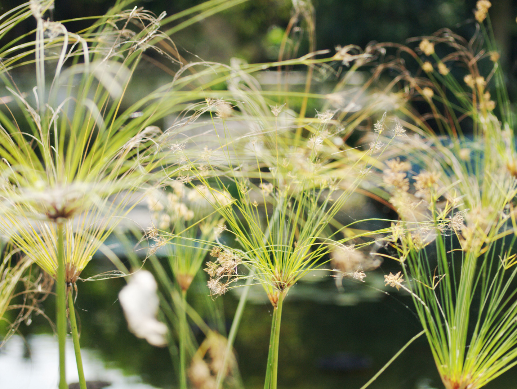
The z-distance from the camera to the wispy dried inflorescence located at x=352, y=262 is 828 mm.
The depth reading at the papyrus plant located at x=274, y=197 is 663 mm.
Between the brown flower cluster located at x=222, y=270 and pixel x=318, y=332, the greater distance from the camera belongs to pixel x=318, y=332.
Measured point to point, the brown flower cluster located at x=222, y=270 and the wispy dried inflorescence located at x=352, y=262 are 289 mm apart.
